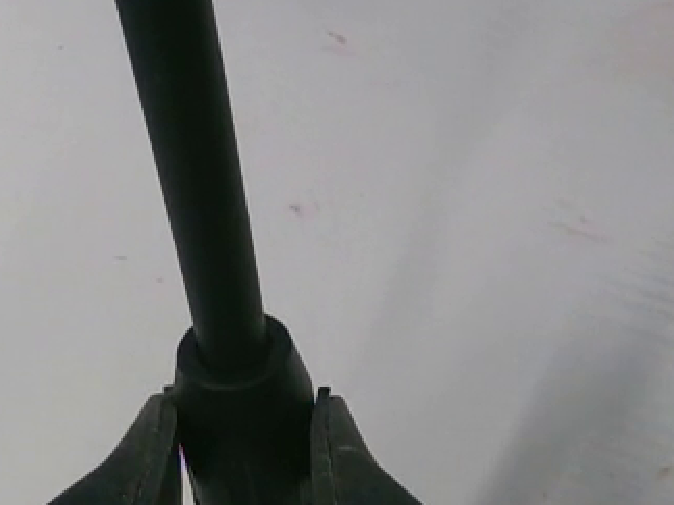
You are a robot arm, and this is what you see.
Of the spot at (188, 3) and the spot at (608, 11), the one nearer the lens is the spot at (188, 3).
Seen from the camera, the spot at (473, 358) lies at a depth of twenty-eight centimetres.
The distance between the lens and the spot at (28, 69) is forty-seven centimetres.
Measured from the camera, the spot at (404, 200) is thirty-two centimetres away.
